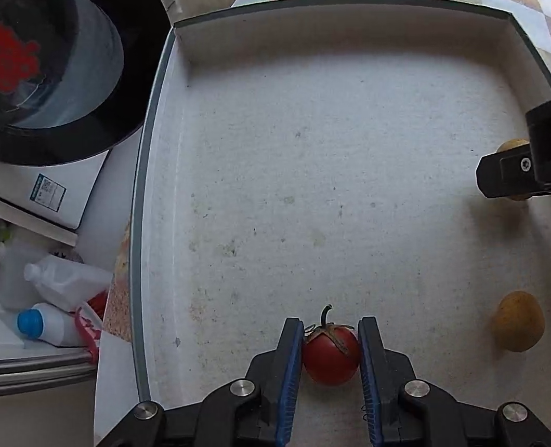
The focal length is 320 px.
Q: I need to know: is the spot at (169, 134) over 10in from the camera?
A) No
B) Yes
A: A)
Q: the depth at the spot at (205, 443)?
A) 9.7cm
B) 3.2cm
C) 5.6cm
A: C)
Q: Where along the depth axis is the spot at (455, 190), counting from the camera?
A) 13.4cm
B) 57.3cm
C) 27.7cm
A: A)
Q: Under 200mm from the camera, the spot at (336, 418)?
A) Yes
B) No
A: A)
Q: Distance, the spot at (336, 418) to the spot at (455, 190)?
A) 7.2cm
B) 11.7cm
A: B)
